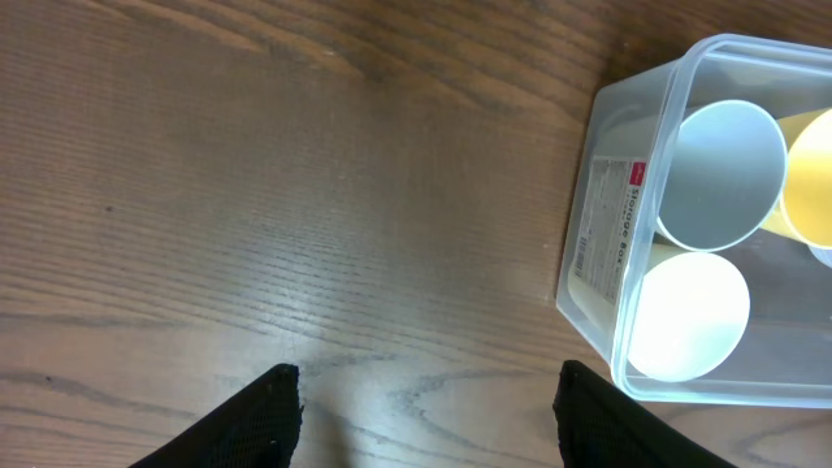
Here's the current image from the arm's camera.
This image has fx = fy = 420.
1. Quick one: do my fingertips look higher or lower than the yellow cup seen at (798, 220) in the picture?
Lower.
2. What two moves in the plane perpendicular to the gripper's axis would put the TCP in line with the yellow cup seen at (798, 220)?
20.8 cm right / 2.1 cm down.
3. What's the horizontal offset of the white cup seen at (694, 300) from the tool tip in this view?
15.0 cm right.
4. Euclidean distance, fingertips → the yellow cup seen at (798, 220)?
Approx. 25.1 cm.
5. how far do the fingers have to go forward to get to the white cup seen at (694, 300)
Approx. 11.8 cm.
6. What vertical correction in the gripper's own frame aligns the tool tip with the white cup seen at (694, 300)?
6.0 cm down.
